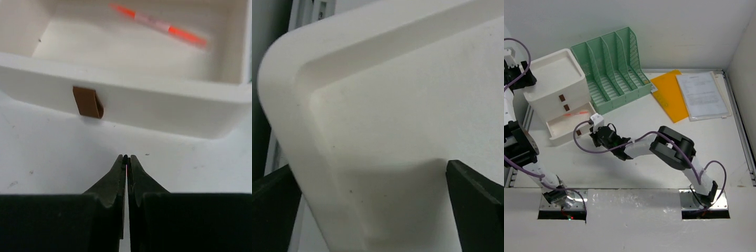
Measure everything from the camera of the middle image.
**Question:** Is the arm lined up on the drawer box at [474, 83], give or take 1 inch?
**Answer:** Nope.

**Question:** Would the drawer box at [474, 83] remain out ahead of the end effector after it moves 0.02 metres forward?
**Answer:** Yep.

